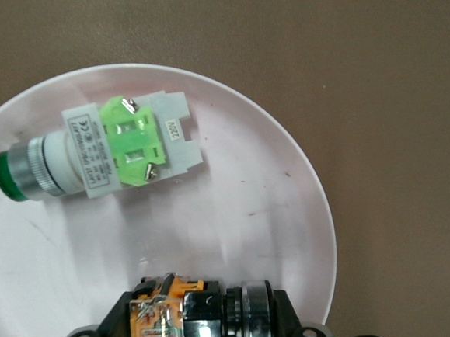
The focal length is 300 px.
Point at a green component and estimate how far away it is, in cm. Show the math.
Pixel: (137, 147)
Endpoints: (121, 96), (147, 182)
Span in the image = √((147 - 121)² + (182 - 96)²) = 90 px
Actual span ≈ 3.6 cm
Depth = focal length · actual span / span in the image = 300 · 3.6 / 90 = 12.0 cm
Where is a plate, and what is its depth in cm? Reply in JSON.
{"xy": [247, 217], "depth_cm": 15.7}
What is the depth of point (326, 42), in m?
0.152
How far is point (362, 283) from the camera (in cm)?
16.6
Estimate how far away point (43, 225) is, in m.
0.148
